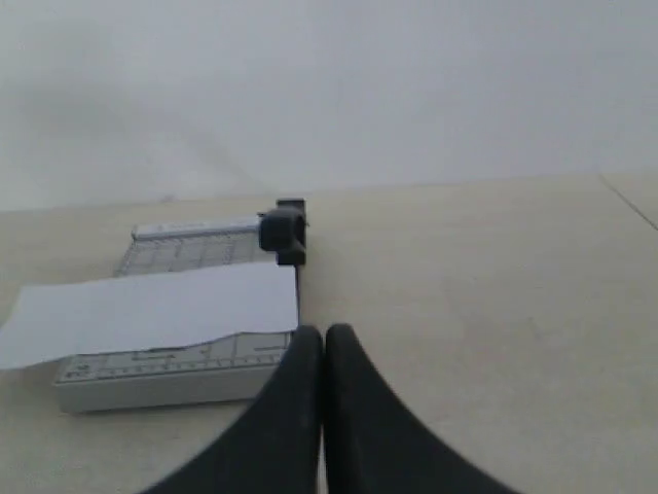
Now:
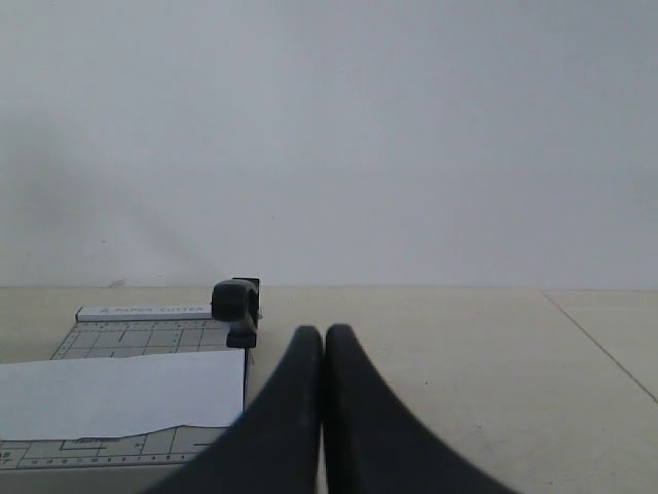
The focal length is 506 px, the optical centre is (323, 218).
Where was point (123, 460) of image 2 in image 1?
[192, 366]
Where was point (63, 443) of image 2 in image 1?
[135, 353]
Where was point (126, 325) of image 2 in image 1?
[181, 241]
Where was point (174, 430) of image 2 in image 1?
[235, 338]
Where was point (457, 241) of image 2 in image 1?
[506, 131]
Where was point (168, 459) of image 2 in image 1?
[232, 364]
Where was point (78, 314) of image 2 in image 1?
[134, 233]
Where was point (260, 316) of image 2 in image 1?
[306, 223]
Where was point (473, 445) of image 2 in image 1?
[523, 337]
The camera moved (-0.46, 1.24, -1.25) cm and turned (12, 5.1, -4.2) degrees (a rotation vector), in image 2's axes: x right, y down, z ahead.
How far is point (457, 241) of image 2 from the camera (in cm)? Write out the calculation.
Match in image 1: (506, 131)
Lens distortion: small
Corrected for the turn = (506, 131) rotated by (-12, -5.1, 4.2) degrees = (457, 250)
Parallax in y = 250 - 241 = 9 px, too small to triangulate
Depth: about 69.7 cm
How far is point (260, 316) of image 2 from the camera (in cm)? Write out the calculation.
Match in image 1: (306, 223)
Lens distortion: small
Corrected for the turn = (306, 223) rotated by (-12, -5.1, 4.2) degrees = (255, 328)
Parallax in y = 328 - 316 = 12 px
Pixels from centre = 328 - 218 = 110 px
Depth = (focal length * move down - pixels from centre * move ahead) / parallax = (506 * 1.24 - 110 * (-1.25)) / 12 = (627.44 - (-137.5)) / 12 = 764.94 / 12 = 63.7 cm
